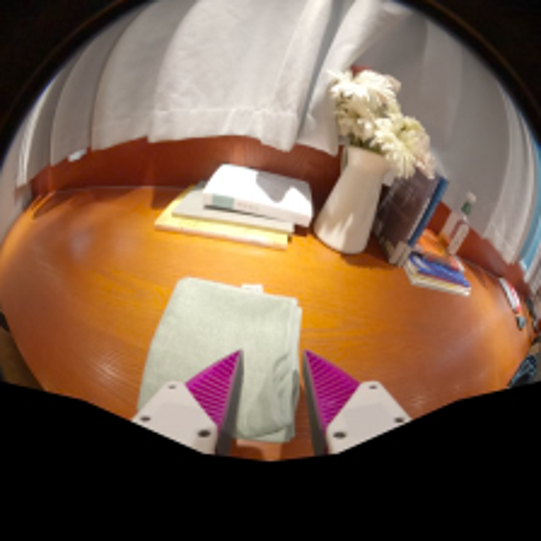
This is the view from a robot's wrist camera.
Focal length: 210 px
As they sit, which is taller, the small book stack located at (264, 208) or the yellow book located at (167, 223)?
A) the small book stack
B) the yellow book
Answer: A
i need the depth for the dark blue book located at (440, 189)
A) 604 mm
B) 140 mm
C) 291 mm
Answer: C
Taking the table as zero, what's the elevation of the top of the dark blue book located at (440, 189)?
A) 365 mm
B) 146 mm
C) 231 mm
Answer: C
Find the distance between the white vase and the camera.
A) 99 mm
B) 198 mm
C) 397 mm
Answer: C
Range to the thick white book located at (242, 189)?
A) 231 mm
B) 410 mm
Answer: B
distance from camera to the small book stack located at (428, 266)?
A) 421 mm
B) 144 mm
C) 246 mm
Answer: A
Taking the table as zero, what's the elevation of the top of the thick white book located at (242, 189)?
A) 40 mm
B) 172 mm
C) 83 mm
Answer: C
